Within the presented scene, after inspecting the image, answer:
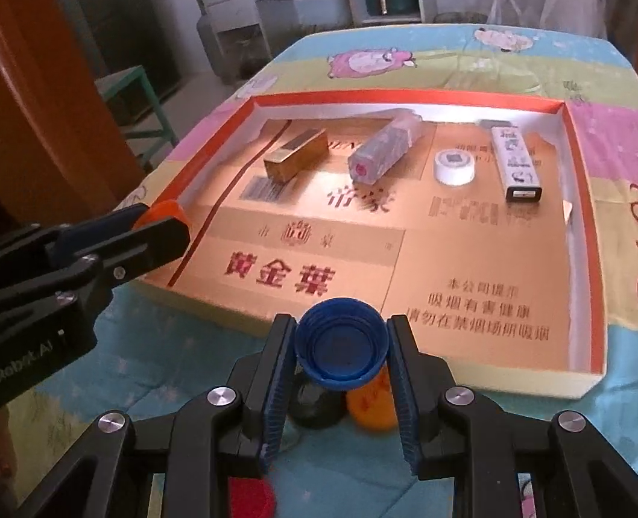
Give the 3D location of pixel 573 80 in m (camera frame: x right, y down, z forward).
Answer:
(0.285, -0.197, 0.310)

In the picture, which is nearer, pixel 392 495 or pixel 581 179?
pixel 392 495

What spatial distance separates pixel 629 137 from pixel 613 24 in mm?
1335

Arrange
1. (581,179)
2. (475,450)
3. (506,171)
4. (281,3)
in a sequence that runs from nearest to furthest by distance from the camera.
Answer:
(475,450) < (581,179) < (506,171) < (281,3)

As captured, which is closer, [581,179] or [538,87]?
[581,179]

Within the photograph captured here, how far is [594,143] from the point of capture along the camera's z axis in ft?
0.783

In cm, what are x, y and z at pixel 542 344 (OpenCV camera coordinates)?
(11.1, 4.5, 16.0)

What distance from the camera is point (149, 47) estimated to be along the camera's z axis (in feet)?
7.316

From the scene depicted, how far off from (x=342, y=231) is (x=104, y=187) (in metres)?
0.256

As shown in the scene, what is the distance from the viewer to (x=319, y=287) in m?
0.219

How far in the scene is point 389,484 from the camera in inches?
5.57

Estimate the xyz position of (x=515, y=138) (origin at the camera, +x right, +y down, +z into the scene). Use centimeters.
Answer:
(14.8, -9.0, 24.3)

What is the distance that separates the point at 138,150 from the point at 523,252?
2.041 meters

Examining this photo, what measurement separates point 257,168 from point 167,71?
2.792m

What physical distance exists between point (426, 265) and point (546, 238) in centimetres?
7.8

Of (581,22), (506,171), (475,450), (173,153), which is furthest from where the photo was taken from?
(581,22)

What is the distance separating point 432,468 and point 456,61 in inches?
17.31

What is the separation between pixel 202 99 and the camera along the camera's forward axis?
2.214 meters

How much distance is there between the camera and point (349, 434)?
0.529ft

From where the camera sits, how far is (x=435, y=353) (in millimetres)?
176

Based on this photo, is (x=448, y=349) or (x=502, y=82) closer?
(x=448, y=349)

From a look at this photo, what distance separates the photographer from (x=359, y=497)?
141 mm

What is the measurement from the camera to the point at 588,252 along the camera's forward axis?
16.0 cm
